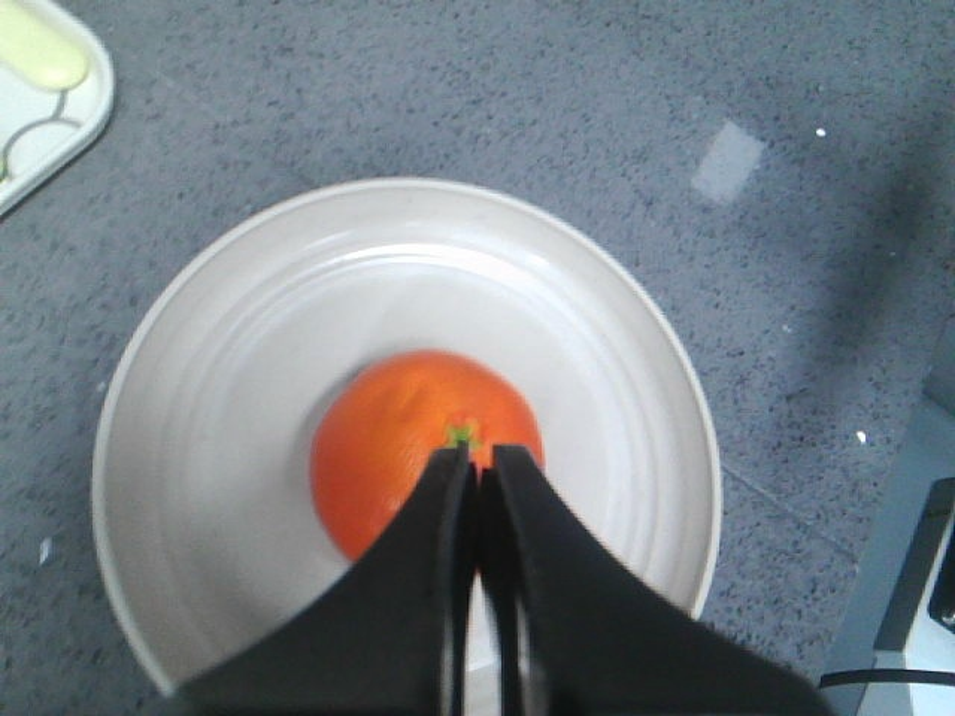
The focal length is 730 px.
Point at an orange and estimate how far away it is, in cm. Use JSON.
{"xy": [415, 403], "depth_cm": 21.0}
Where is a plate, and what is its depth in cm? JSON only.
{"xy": [349, 275], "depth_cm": 27.1}
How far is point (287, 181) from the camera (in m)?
0.28
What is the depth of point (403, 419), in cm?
20.8
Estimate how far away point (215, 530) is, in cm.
23.6
